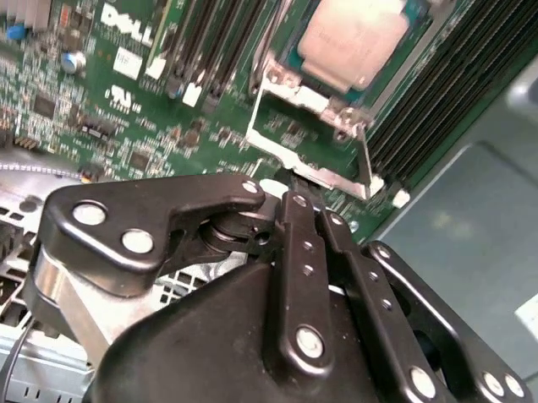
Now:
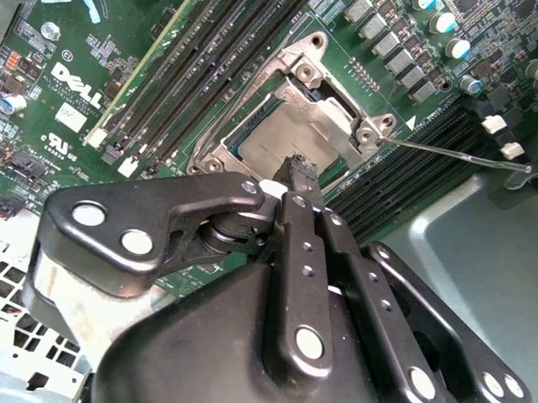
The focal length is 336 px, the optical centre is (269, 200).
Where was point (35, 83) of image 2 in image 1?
[88, 35]
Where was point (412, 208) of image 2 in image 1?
[504, 74]
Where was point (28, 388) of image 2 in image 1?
hidden
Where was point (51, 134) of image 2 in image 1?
[113, 87]
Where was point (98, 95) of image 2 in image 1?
[148, 29]
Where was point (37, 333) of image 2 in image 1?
hidden
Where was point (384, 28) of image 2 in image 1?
out of view
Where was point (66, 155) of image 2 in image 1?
[130, 108]
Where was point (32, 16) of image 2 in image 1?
out of view
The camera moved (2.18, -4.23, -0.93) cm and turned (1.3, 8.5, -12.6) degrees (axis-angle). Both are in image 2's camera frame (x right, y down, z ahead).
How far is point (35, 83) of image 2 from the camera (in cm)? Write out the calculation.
Match in image 1: (88, 35)
Lens distortion: small
Corrected for the turn = (88, 35) rotated by (-1.3, -8.5, 12.6) degrees = (66, -13)
Shift in y = -13 − 83 = -96 px
Pixels from centre = -13 − 200 = -213 px
Depth = (focal length × move down − pixels from centre × move ahead) ÷ shift = (336 × (-4.23) − (-213) × (-0.93)) ÷ (-96) = (-1421.28 − 198.09) ÷ (-96) = -1619.37 ÷ (-96) = 16.9 cm
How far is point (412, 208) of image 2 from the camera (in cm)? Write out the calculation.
Match in image 1: (504, 74)
Lens distortion: small
Corrected for the turn = (504, 74) rotated by (-1.3, -8.5, 12.6) degrees = (454, 137)
Shift in y = 137 − 208 = -71 px
Pixels from centre = 137 − 200 = -63 px
Depth = (focal length × move down − pixels from centre × move ahead) ÷ shift = (336 × (-4.23) − (-63) × (-0.93)) ÷ (-71) = (-1421.28 − 58.59) ÷ (-71) = -1479.87 ÷ (-71) = 20.8 cm
